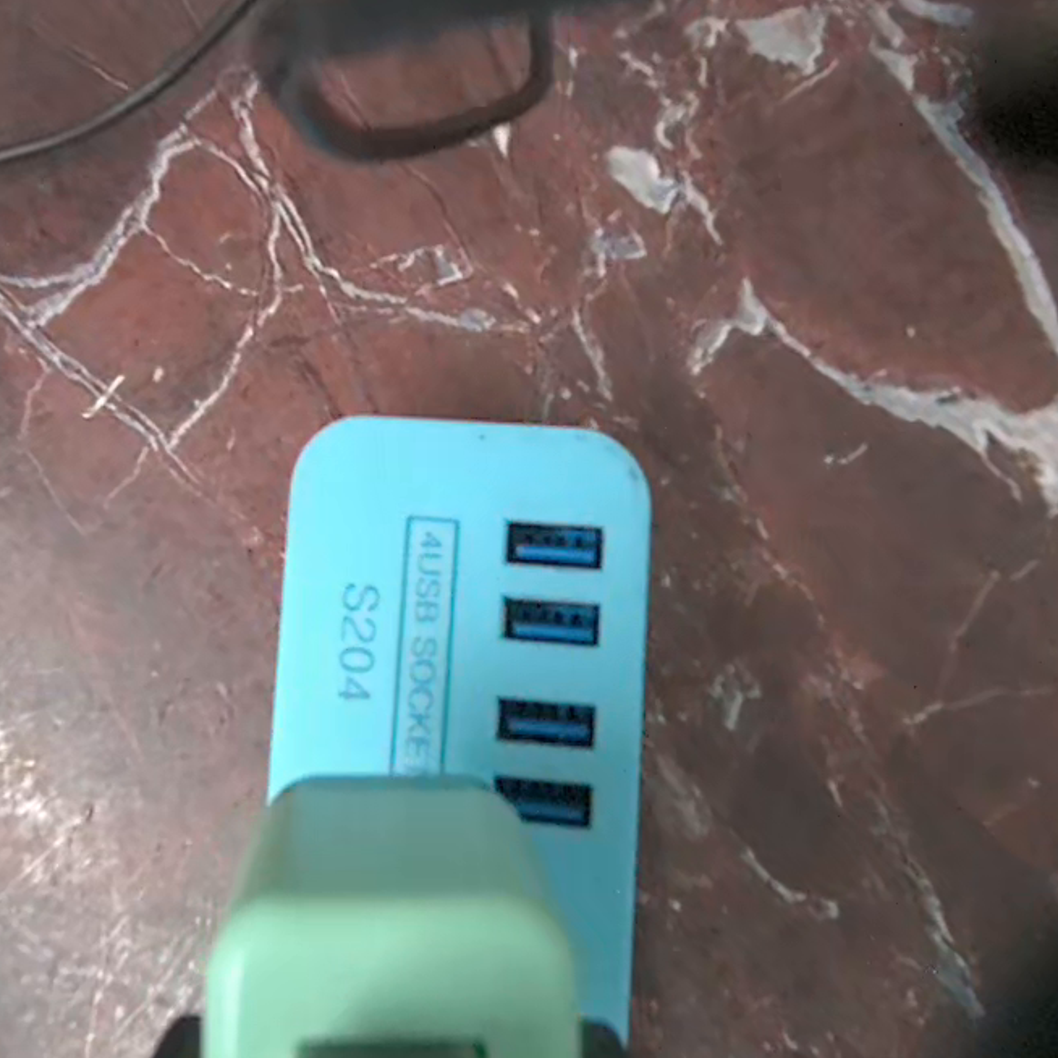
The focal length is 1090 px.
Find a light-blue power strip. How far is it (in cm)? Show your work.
Pixel: (461, 533)
Edge pixels: (275, 714), (640, 734)
Span in pixels = sqrt((640 - 275)**2 + (734 - 714)**2) = 366 px
Real span ~ 4.9 cm
Distance = focal length * real span / span in pixels = 1090 * 4.9 / 366 = 14.6 cm
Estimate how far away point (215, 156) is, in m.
0.190
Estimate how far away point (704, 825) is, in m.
0.169
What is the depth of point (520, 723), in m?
0.146
